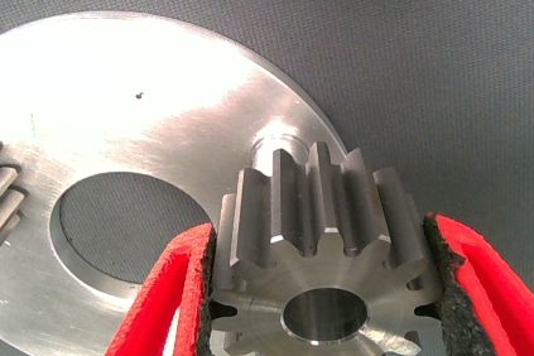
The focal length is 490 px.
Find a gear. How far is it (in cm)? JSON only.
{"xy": [327, 284], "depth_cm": 8.2}
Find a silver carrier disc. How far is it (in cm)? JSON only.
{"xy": [89, 95], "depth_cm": 12.5}
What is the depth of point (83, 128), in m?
0.129
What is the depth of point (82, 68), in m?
0.122
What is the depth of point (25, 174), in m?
0.135
